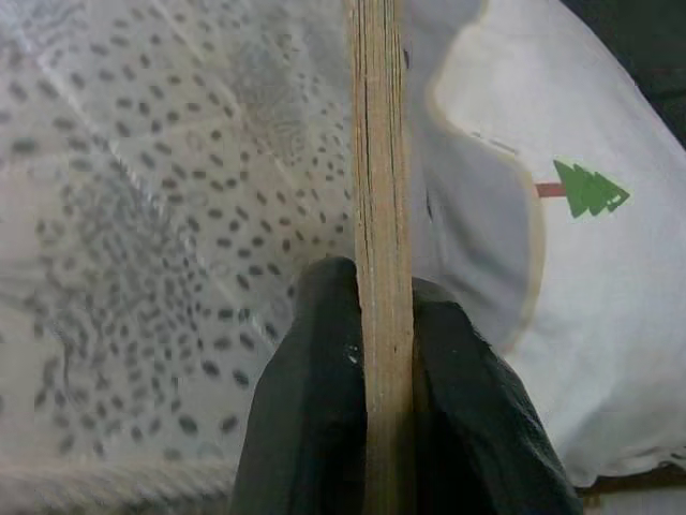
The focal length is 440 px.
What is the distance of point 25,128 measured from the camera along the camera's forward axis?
0.576 feet

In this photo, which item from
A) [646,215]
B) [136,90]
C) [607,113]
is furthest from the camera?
[607,113]

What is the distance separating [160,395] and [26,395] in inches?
1.62

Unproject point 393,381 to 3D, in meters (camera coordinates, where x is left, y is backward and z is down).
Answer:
(-0.007, -0.063, 0.018)

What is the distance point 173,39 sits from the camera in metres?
0.263

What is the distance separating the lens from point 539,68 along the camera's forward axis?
12.62 inches

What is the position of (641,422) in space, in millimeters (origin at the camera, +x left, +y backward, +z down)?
(-167, -246, 94)

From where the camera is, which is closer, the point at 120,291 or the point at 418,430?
the point at 418,430

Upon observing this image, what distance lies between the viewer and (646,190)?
28.4cm

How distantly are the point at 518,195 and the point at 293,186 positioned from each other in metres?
0.144

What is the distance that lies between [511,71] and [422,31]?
9.8 centimetres

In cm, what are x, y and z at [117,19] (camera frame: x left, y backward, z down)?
(12.4, -23.9, -12.9)

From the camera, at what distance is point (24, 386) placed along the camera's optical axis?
137 mm

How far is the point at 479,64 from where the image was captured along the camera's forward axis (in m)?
0.329

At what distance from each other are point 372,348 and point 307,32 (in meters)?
0.410

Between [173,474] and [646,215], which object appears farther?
[646,215]

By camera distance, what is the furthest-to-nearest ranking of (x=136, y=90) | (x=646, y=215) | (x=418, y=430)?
1. (x=646, y=215)
2. (x=136, y=90)
3. (x=418, y=430)

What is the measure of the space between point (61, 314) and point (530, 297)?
229 mm

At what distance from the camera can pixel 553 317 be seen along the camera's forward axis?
24.5 centimetres

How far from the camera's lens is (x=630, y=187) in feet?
0.925

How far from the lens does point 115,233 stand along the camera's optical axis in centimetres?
18.1

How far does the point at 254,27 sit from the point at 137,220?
0.222 meters
